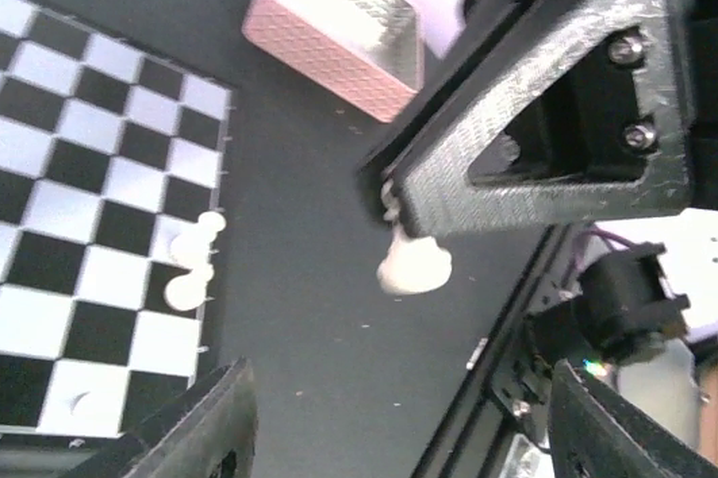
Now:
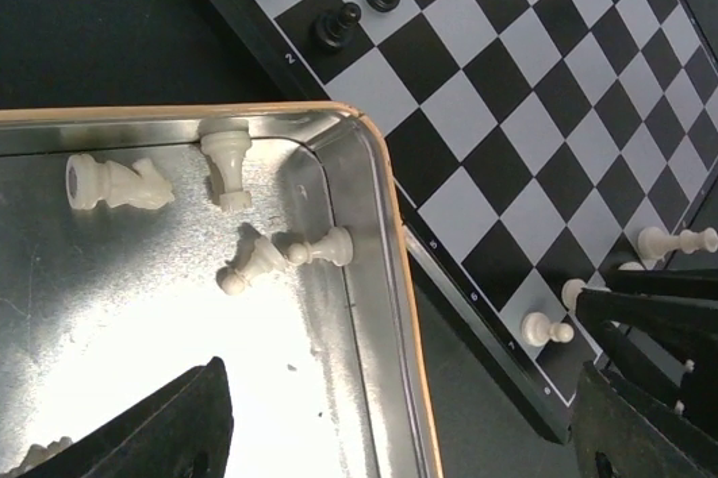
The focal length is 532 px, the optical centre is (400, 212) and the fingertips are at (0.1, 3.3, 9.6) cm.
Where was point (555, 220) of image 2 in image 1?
[57, 303]
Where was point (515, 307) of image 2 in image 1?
[56, 407]
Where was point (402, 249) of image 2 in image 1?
out of view
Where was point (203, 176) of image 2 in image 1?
out of view
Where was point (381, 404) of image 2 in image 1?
out of view
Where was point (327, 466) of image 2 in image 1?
out of view
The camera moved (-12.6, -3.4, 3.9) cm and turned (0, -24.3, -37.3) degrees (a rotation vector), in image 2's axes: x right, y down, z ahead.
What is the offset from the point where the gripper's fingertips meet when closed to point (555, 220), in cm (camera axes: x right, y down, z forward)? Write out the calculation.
In image 1: (57, 303)
Lens distortion: small
Without the rotation = (57, 303) rotated by (0, 24.3, 37.3) degrees = (320, 162)
Disparity in x = 320 - 555 = -235 px
Pixels from centre = 320 - 400 = -80 px
Depth = (focal length * move right - pixels from centre * move ahead) / disparity = (532 * (-12.6) - (-80) * 3.9) / (-235) = (-6703.2 - (-312)) / (-235) = -6391.2 / (-235) = 27.2 cm
Right of the camera = (x - centre x) * depth / focal length = (555 - 400) * 27.2 / 532 = 7.9 cm
Down from the camera = (y - centre y) * depth / focal length = (220 - 212) * 27.2 / 532 = 0.4 cm
Offset = (right, down, depth) - fingertips = (7.9, 0.4, 27.2) - (0.1, 3.3, 9.6) = (7.8, -2.9, 17.6) cm
Between the fingers? no
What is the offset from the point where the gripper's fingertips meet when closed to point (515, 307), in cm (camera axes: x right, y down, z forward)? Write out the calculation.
In image 1: (56, 407)
Lens distortion: small
Without the rotation = (56, 407) rotated by (0, 24.3, 37.3) degrees = (271, 231)
Disparity in x = 271 - 515 = -244 px
Pixels from centre = 271 - 400 = -129 px
Depth = (focal length * move right - pixels from centre * move ahead) / disparity = (532 * (-12.6) - (-129) * 3.9) / (-244) = (-6703.2 - (-503.1)) / (-244) = -6200.1 / (-244) = 25.4 cm
Right of the camera = (x - centre x) * depth / focal length = (515 - 400) * 25.4 / 532 = 5.5 cm
Down from the camera = (y - centre y) * depth / focal length = (307 - 212) * 25.4 / 532 = 4.5 cm
Offset = (right, down, depth) - fingertips = (5.5, 4.5, 25.4) - (0.1, 3.3, 9.6) = (5.4, 1.2, 15.8) cm
Between the fingers? no
